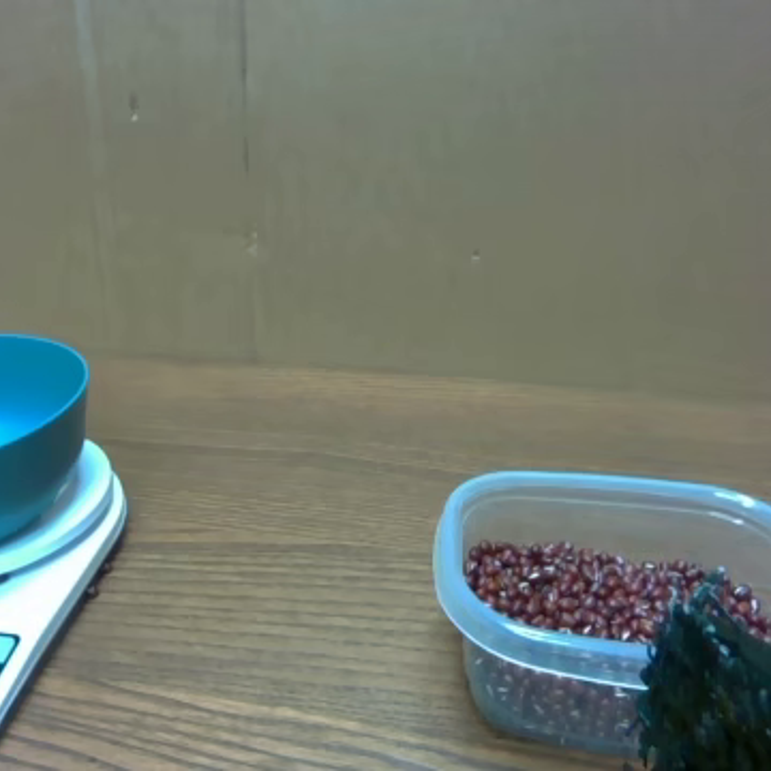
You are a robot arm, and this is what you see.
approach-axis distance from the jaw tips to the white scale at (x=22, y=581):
20.1 cm
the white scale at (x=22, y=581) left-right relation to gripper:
left
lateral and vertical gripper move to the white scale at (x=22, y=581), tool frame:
15.0 cm to the left / 16.3 cm down
